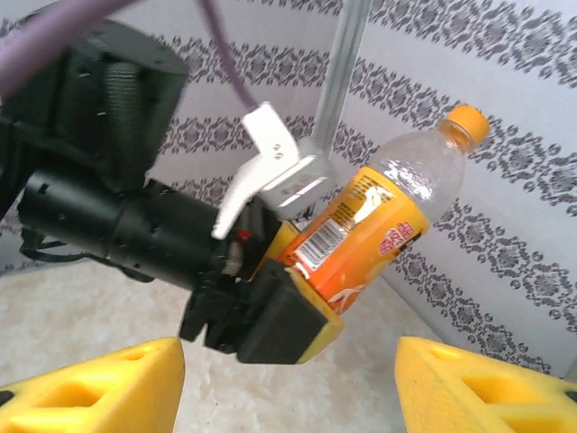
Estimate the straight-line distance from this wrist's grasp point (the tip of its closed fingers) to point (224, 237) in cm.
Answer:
12.2

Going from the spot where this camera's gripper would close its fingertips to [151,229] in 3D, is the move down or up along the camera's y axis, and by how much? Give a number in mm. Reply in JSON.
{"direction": "up", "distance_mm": 30}

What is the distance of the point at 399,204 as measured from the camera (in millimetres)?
230

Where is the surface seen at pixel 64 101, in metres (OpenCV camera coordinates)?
(-0.103, -0.055, 0.161)

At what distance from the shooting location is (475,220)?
0.56 m

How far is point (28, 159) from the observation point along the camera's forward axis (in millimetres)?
179

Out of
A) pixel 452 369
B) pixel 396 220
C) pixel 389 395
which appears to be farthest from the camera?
pixel 389 395

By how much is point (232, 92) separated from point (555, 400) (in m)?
0.67

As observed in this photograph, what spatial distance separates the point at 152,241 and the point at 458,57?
1.789 ft

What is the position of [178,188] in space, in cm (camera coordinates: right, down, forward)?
(-22.4, -6.4, 71.9)

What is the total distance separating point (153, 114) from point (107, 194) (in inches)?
2.18

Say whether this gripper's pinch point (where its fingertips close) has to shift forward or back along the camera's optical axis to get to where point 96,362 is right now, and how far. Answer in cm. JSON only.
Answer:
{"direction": "back", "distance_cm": 1.8}

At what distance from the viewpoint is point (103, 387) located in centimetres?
7.0

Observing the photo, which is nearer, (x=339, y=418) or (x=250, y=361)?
(x=250, y=361)

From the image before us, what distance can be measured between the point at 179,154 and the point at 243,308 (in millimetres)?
539

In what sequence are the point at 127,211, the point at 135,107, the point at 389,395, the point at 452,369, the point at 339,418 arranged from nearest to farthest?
the point at 452,369
the point at 135,107
the point at 127,211
the point at 339,418
the point at 389,395

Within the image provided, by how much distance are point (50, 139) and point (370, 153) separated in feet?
2.07

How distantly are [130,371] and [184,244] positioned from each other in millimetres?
136

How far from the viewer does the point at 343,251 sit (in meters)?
0.23

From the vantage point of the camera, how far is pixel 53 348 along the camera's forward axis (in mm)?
492

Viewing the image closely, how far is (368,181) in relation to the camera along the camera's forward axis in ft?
0.78

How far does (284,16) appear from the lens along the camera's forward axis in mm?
620

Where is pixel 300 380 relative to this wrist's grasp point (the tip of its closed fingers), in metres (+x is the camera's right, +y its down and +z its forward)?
(0.017, 0.202, 0.432)

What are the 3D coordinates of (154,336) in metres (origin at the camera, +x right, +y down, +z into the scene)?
(-0.204, 0.178, 0.538)

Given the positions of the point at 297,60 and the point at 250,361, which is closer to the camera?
the point at 250,361

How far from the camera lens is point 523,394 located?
0.217 feet
